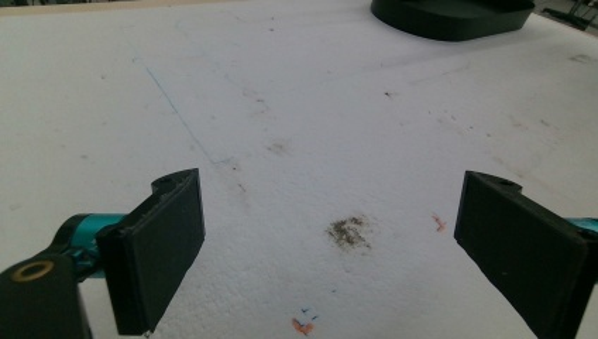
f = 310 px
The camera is 13.5 cm above the table.
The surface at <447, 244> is 0.0 cm above the table.
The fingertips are 5.1 cm off the table.
